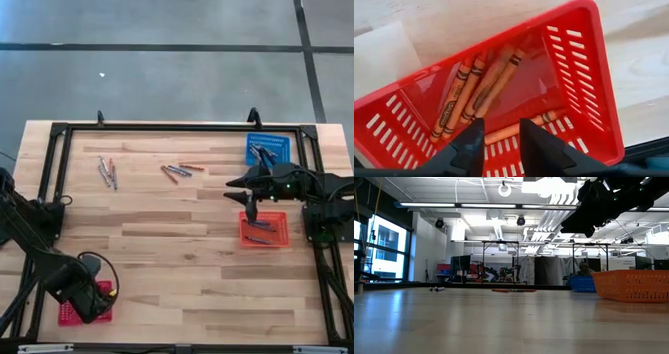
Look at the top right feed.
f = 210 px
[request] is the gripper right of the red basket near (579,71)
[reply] No
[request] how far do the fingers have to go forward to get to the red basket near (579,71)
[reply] Still 3.4 centimeters.
